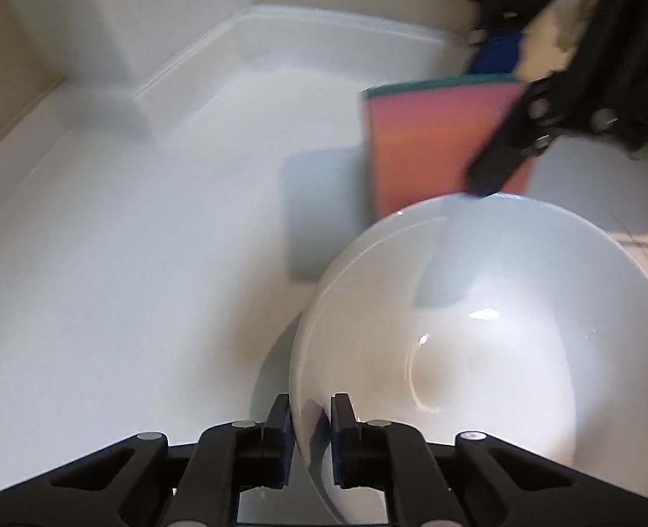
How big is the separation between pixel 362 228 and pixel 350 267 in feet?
0.257

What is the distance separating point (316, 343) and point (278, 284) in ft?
0.255

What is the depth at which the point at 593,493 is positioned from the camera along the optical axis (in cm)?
5.9

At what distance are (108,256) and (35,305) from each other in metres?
0.064

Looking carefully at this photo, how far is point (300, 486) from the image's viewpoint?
17.8cm

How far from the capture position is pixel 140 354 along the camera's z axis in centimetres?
21.8

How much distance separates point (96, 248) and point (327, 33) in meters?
0.248

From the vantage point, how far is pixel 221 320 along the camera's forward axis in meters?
0.224

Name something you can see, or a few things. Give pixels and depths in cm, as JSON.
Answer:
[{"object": "white counter", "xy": [113, 273], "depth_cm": 25.0}, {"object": "white bowl", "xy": [518, 343], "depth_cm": 19.1}]

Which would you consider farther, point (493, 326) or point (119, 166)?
point (119, 166)

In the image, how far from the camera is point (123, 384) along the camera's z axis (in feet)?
0.688

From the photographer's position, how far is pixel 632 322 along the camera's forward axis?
15.6 cm

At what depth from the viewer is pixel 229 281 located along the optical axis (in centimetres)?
23.7

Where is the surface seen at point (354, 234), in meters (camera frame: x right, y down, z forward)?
(0.017, -0.016, 0.244)

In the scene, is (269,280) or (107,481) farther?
(269,280)

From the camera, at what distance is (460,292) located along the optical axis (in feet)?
0.641

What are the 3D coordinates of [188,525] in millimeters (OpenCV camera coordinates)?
(-21, 40, 56)
